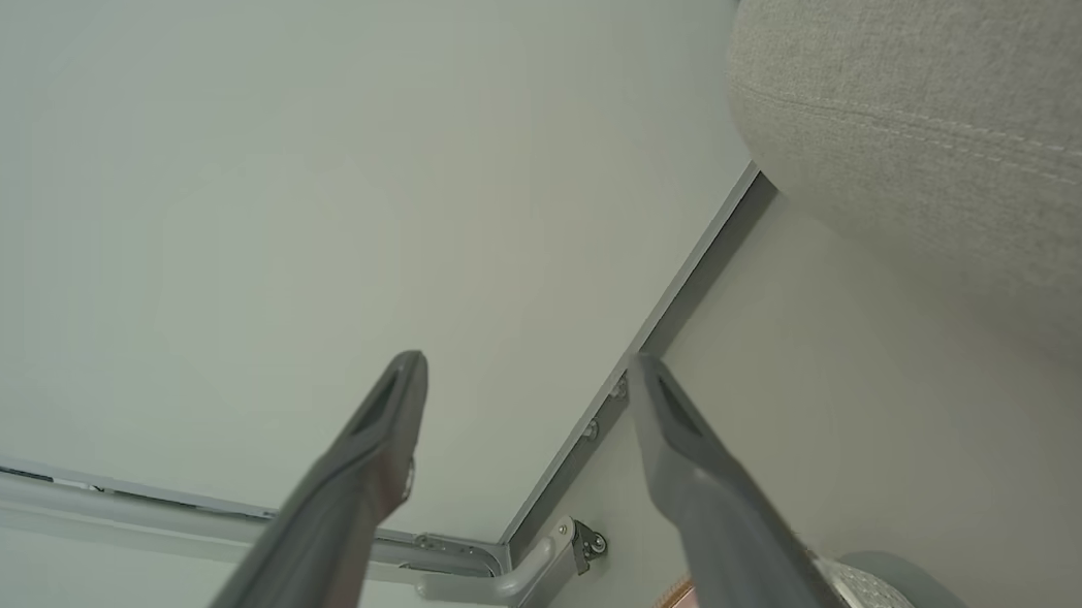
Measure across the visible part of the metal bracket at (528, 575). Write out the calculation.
Actual span ≈ 25.9 cm
Opposite edges: (463, 602), (606, 544)
Span in pixels = √((606 − 463)² + (602 − 544)²) = 154 px
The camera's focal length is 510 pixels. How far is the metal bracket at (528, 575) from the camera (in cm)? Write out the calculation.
Depth = focal length × actual span / span in pixels = 510 × 25.9 / 154 = 85.8 cm
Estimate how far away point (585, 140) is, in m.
0.615
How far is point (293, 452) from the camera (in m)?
0.795
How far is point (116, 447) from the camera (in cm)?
73.5
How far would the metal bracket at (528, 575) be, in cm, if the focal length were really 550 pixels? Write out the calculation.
Depth = focal length × actual span / span in pixels = 550 × 25.9 / 154 = 92.5 cm
